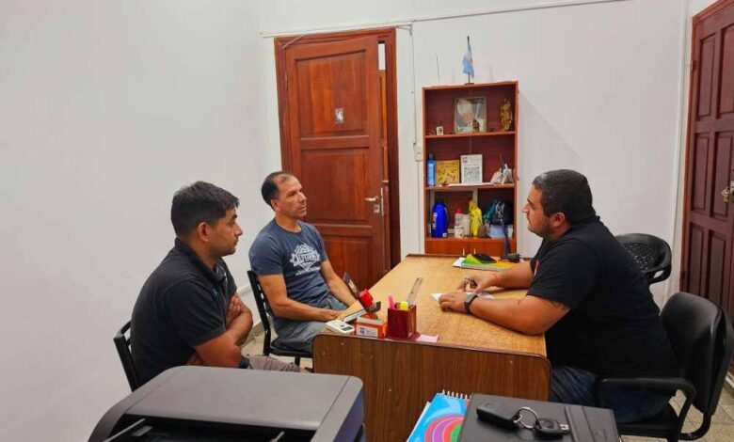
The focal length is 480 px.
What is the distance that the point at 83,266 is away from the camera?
7.45 ft

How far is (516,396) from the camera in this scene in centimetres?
144

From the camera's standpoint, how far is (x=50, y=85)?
6.94 ft

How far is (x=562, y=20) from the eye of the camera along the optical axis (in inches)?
135

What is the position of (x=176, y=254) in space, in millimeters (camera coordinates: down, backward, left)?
(110, -1587, 627)

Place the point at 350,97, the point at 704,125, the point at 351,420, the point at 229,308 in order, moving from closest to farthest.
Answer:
the point at 351,420 < the point at 229,308 < the point at 704,125 < the point at 350,97

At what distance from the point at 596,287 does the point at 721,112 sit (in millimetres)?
1986

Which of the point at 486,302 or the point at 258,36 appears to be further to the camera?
the point at 258,36

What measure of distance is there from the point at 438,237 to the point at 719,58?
204 centimetres

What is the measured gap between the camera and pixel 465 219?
11.8 feet

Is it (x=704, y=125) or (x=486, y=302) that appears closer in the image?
(x=486, y=302)

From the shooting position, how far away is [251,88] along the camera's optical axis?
12.6ft

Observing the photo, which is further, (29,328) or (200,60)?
(200,60)

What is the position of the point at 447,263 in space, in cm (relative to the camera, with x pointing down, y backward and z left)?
(23, -256, -43)

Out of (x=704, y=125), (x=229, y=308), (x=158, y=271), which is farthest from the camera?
(x=704, y=125)

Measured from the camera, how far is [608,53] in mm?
3385

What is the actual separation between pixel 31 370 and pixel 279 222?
4.03ft

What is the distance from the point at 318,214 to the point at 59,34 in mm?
2169

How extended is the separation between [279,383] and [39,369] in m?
1.85

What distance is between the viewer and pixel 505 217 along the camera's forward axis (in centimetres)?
357

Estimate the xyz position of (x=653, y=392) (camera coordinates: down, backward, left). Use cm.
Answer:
(56, -159, -94)

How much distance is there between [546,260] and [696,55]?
2.44 metres

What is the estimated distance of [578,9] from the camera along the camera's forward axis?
3.39 meters
